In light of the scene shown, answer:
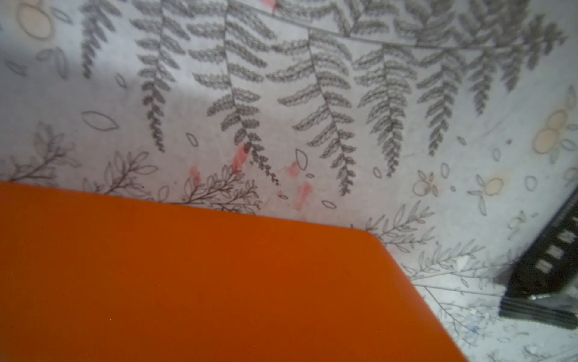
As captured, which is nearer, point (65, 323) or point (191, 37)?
point (65, 323)

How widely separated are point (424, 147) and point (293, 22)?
64 mm

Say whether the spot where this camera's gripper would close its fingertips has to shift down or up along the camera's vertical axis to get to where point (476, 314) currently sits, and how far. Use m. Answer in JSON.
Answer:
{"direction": "down", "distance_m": 0.024}

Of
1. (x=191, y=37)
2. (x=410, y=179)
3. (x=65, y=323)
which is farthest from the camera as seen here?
(x=410, y=179)

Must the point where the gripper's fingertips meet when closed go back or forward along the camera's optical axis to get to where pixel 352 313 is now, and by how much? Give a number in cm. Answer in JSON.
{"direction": "back", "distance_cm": 4.1}

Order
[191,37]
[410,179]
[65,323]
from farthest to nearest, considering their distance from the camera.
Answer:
[410,179], [191,37], [65,323]

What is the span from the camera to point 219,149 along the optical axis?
0.074 meters

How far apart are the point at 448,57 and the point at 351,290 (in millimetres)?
78

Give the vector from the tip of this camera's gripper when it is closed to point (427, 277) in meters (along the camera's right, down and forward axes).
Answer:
(0.073, -0.004, 0.011)

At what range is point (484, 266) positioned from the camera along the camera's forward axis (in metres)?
0.106

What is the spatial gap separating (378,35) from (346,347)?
82 mm

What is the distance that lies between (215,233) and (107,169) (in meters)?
0.045

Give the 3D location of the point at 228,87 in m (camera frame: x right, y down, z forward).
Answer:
(-0.019, -0.028, 0.067)

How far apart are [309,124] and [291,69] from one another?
1.7 cm

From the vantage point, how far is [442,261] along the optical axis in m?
0.103

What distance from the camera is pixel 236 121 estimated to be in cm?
7.1

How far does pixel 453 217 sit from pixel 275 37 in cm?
10.3

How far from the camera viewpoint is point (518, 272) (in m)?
0.105

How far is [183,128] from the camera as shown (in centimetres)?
7.0

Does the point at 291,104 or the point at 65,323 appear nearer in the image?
the point at 65,323

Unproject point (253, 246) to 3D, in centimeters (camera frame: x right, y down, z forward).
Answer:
(-1.1, 2.0, 6.8)

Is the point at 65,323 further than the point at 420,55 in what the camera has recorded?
No

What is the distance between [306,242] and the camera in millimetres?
75

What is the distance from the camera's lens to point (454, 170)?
0.277 feet

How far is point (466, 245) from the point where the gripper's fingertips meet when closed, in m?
0.091

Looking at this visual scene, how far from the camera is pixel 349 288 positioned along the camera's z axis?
0.200ft

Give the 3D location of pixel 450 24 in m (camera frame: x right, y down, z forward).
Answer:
(0.053, -0.047, 0.065)
